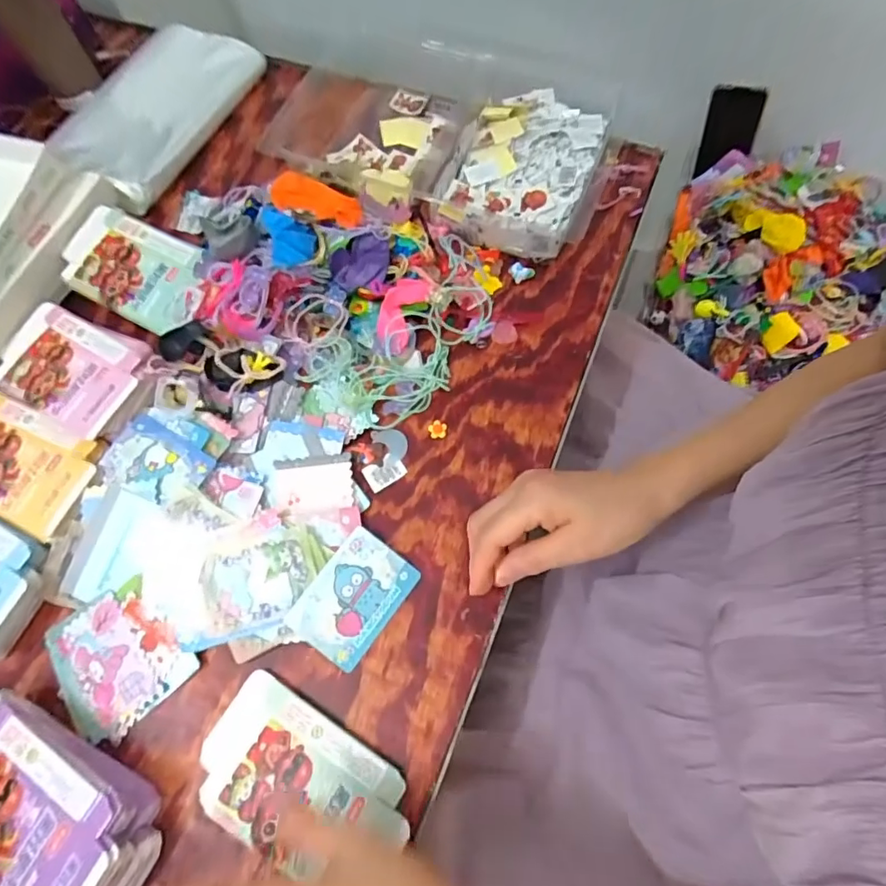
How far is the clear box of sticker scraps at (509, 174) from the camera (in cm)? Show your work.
Opposite edges: (550, 89), (478, 244)
Real span ≈ 17.2 cm
Span in pixels = √((550 − 478)² + (244 − 89)²) = 171 px
Focal length ≈ 540 px
Distance = focal length × real span ÷ span in pixels = 540 × 17.2 ÷ 171 = 54.3 cm
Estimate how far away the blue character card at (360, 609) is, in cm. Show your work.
Opposite edges: (391, 548), (315, 650)
Real span ≈ 9.5 cm
Span in pixels = √((391 − 315)² + (650 − 548)²) = 127 px
Distance = focal length × real span ÷ span in pixels = 540 × 9.5 ÷ 127 = 40.4 cm
